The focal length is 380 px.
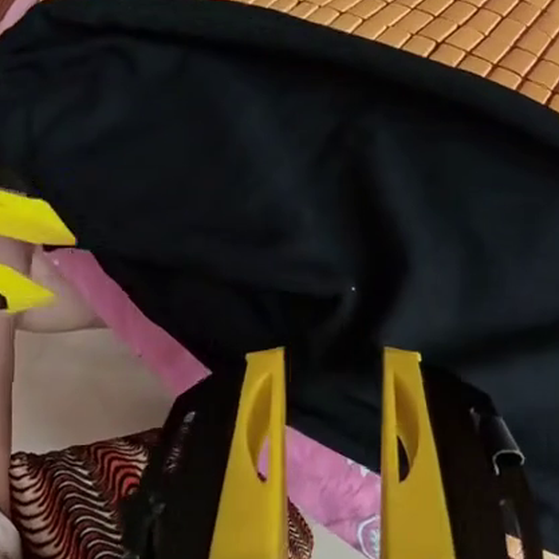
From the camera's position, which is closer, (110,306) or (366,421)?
(366,421)

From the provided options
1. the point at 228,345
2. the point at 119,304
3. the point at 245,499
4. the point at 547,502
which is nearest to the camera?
the point at 245,499

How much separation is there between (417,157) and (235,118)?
11.8 centimetres

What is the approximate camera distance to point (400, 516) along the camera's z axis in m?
0.059

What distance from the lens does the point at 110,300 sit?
0.309 meters

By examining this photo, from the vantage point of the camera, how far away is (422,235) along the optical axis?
0.621ft

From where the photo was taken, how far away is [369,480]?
181 mm

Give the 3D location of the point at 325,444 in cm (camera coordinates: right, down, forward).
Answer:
(2.3, 8.7, 18.6)

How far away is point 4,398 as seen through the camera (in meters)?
0.324

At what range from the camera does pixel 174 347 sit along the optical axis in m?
0.265

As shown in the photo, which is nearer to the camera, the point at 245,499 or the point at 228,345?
the point at 245,499

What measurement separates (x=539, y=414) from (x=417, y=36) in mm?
275

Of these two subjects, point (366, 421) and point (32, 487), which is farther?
point (32, 487)

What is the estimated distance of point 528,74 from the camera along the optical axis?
21.5cm

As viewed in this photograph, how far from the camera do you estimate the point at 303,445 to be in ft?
0.649

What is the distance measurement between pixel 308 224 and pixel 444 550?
180 mm

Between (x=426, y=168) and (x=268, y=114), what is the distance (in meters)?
0.106

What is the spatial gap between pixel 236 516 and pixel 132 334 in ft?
0.820

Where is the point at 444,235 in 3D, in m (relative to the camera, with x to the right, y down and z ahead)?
(0.086, -0.026, 0.188)

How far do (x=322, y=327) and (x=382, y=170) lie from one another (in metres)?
0.094

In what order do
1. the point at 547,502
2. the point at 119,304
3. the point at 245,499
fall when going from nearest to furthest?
the point at 245,499 < the point at 547,502 < the point at 119,304

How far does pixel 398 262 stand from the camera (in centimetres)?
18.9

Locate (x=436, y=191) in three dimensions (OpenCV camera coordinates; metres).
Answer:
(0.084, -0.051, 0.197)
